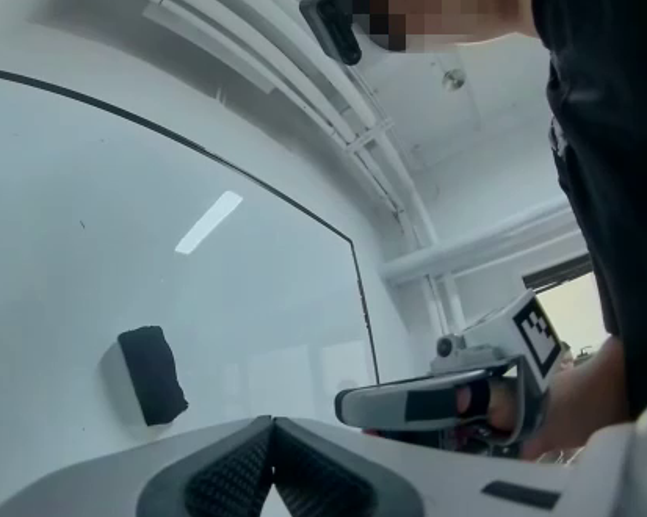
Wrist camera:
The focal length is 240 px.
pixel [365, 201] or pixel [140, 381] in front: pixel [140, 381]
pixel [379, 216] or pixel [320, 107] in front: pixel [320, 107]
pixel [177, 353] or pixel [199, 263] in front: pixel [177, 353]
pixel [108, 159] depth estimate: 28.1 cm
Distance (pixel [379, 216], pixel [320, 107]): 159.2 cm
Euclidean distance pixel [140, 381] to pixel [177, 353]: 8.1 cm
